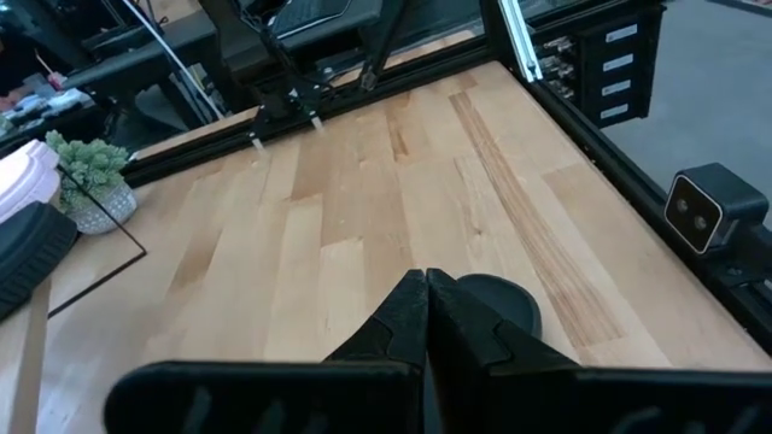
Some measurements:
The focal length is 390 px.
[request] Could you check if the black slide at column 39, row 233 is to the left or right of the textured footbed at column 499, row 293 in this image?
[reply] left
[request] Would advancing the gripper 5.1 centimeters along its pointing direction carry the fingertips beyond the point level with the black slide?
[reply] no
